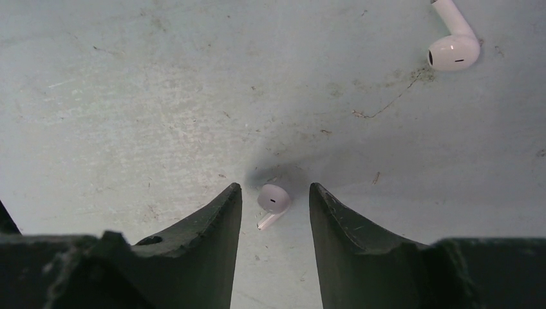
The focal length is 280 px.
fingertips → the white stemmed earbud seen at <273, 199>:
0.6 cm
